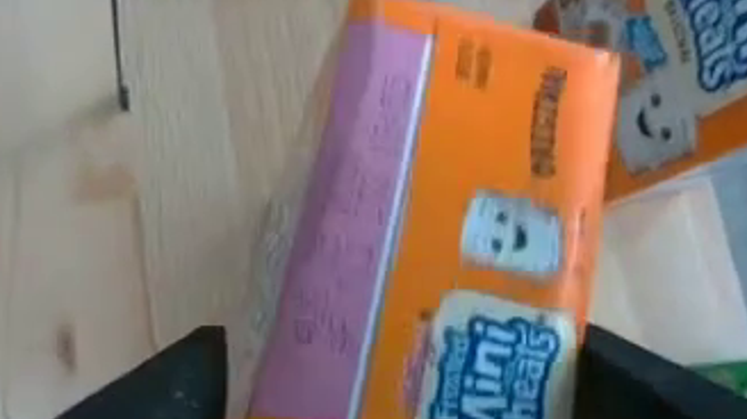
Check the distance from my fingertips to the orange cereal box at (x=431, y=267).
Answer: 1.9 centimetres
